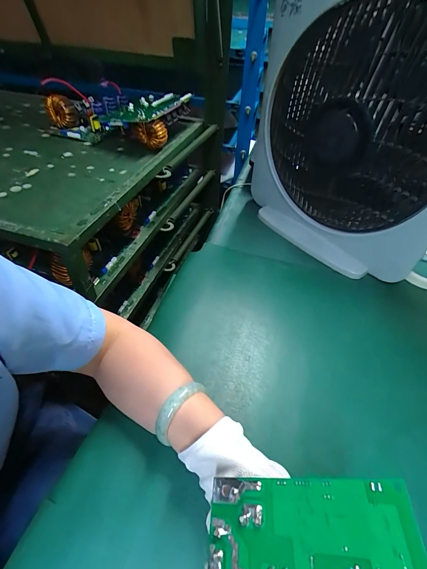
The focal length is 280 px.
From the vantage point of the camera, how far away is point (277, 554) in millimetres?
190

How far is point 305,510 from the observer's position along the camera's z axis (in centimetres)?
19.9

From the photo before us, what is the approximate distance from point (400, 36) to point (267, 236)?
0.338 m

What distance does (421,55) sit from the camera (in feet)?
1.145

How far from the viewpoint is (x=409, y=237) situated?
448 mm

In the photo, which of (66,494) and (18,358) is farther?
(66,494)

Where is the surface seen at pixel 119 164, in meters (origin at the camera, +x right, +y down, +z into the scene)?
(-0.183, -0.233, 0.549)

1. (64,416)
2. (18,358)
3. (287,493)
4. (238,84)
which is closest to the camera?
(287,493)

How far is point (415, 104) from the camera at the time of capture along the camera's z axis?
0.364 meters

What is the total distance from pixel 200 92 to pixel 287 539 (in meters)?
0.746

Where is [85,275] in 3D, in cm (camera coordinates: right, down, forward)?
(-18.6, -1.3, 41.1)

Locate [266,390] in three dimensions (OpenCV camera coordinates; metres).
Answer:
(0.070, 0.140, 0.377)

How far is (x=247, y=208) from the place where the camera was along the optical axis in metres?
0.645

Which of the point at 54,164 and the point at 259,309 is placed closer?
the point at 259,309

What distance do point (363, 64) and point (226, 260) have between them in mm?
376

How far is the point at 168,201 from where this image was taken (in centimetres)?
66.3

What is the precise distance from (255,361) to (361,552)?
0.235 m

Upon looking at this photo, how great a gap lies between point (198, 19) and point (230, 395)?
663 mm

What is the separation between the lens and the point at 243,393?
37.3cm

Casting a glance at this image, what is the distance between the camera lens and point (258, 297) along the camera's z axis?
489 mm

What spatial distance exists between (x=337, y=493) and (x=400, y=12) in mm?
509

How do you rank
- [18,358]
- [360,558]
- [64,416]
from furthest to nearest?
[64,416], [18,358], [360,558]
